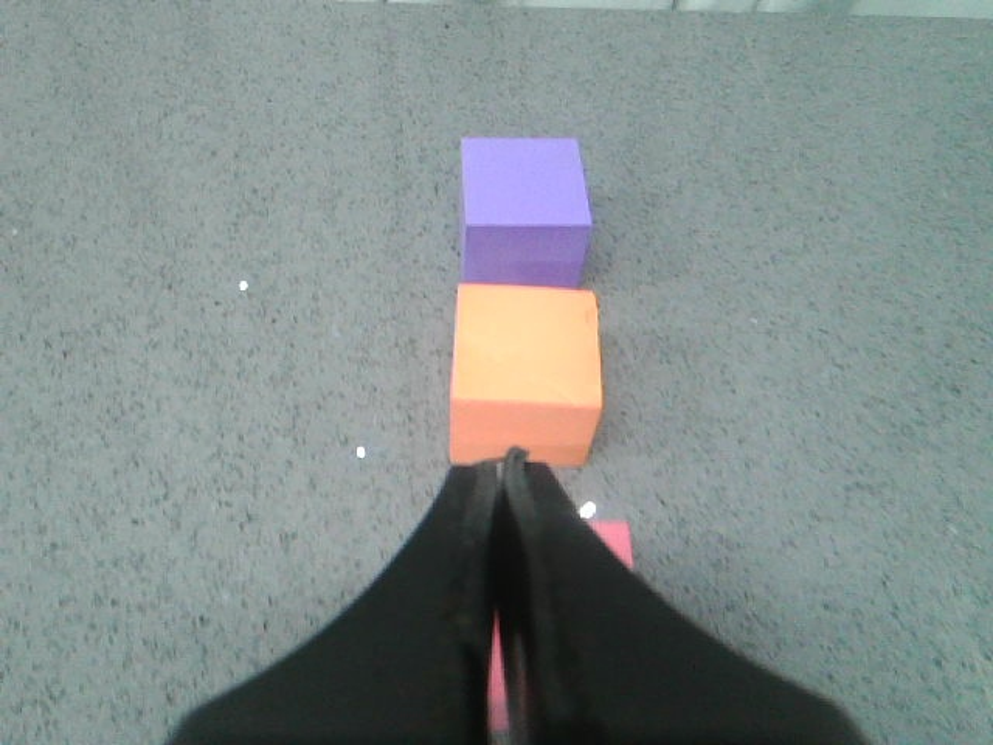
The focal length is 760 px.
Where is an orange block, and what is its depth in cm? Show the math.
Location: (525, 360)
Endpoints: (452, 373), (599, 375)
Span in pixels = sqrt((599 - 452)^2 + (375 - 373)^2) = 147 px
True span ≈ 6.2 cm
Distance from the camera = focal length * true span / span in pixels = 760 * 6.2 / 147 = 32.1 cm
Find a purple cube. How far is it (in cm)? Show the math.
Location: (525, 205)
Endpoints: (461, 212), (588, 212)
Span in pixels = 588 - 461 = 127 px
True span ≈ 6.2 cm
Distance from the camera = focal length * true span / span in pixels = 760 * 6.2 / 127 = 37.1 cm
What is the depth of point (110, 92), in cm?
49.6
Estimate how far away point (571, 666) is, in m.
0.067
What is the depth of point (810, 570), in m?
0.340
